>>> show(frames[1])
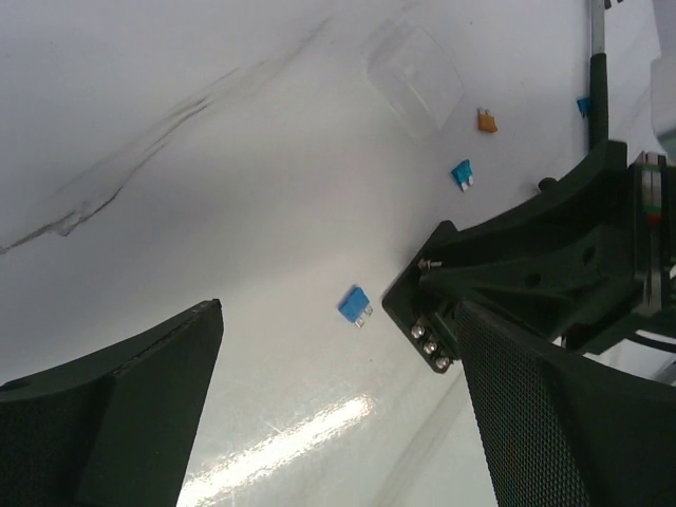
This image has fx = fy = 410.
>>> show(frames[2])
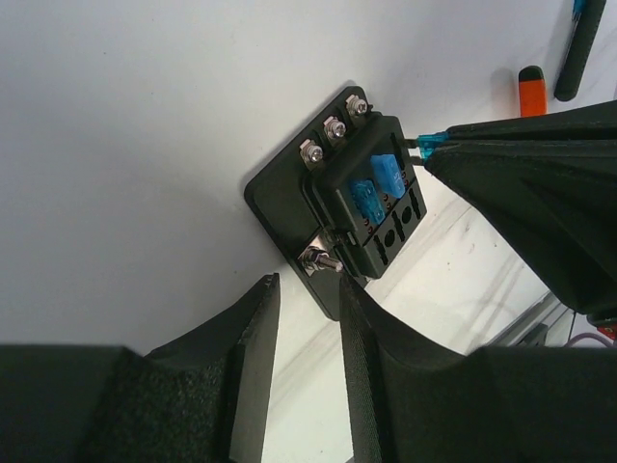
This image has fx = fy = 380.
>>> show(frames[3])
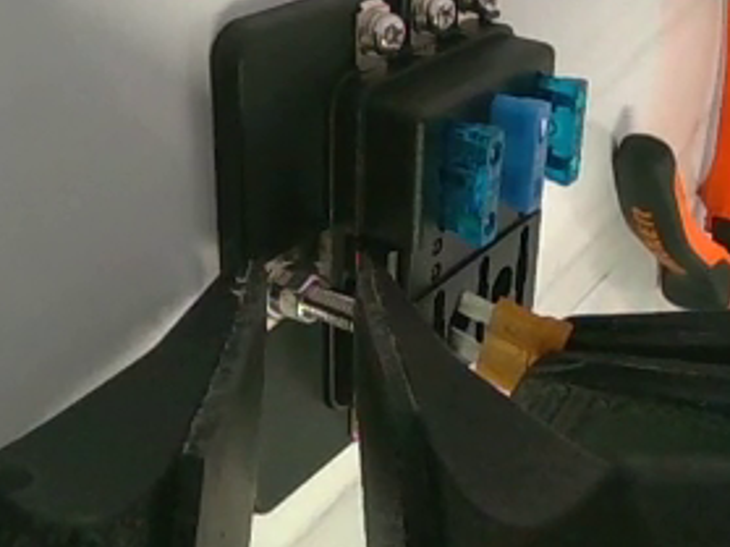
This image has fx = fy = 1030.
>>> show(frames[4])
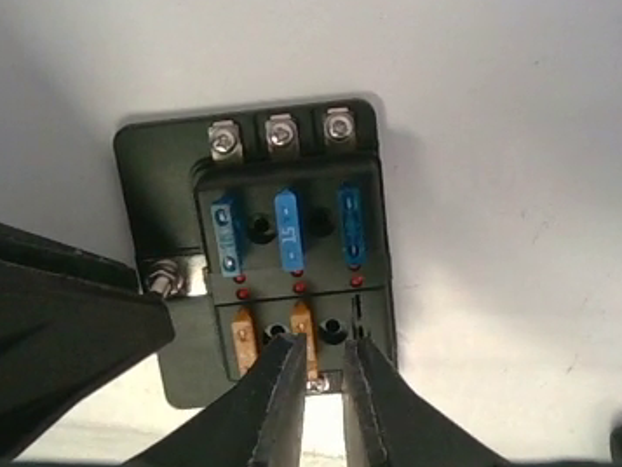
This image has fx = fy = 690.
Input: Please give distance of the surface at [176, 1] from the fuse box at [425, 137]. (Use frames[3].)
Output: 4.3 cm
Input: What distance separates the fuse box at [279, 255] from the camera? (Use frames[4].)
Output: 17.3 cm
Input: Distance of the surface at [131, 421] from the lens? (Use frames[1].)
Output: 8.9 cm
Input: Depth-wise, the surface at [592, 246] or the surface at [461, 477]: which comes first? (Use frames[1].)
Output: the surface at [592, 246]
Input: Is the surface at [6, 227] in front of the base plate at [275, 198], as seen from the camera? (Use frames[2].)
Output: yes
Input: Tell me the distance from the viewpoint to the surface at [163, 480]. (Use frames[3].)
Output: 7.4 cm
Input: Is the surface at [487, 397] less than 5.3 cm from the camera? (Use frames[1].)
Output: no
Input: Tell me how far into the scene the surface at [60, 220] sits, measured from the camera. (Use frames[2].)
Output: 9.6 cm
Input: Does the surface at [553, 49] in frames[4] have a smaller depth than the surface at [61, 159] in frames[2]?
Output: no
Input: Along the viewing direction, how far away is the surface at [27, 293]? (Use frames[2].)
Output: 9.5 cm
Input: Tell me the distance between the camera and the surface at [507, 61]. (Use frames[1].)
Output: 35.6 cm
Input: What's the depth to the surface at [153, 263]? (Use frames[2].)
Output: 11.6 cm
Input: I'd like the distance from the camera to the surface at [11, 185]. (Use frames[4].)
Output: 19.3 cm
